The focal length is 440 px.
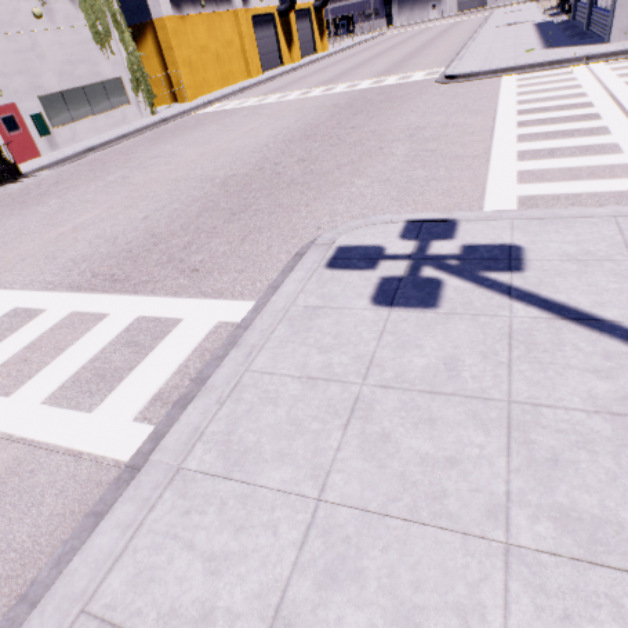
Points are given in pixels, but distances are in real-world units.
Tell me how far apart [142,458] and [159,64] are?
3370 centimetres

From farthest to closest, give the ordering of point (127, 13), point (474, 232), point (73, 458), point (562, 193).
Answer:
1. point (127, 13)
2. point (562, 193)
3. point (474, 232)
4. point (73, 458)

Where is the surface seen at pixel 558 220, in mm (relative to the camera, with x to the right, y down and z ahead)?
(3393, -1297, 6262)

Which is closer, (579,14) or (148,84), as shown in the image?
(148,84)

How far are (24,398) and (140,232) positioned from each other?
17.6ft

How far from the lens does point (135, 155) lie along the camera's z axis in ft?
60.2

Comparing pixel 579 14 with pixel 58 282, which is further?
pixel 579 14

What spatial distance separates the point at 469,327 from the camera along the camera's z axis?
15.0 ft

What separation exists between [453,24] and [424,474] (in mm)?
68821

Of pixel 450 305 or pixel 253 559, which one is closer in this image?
pixel 253 559

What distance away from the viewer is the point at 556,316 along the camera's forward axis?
177 inches

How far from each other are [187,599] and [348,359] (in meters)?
2.47

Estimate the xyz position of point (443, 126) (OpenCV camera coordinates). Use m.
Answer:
(3.77, -5.46, 13.13)

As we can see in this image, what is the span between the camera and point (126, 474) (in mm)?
3956

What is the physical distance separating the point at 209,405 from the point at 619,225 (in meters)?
5.59

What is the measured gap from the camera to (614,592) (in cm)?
243

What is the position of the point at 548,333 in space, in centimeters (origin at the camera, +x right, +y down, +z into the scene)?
(225, 19, 430)

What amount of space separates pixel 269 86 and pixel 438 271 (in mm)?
31961

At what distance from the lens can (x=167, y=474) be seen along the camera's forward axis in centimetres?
360

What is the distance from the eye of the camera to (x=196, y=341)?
571 cm

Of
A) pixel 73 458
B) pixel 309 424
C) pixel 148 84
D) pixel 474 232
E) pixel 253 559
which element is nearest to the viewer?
pixel 253 559

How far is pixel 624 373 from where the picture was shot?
3719mm

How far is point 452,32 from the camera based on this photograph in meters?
45.6
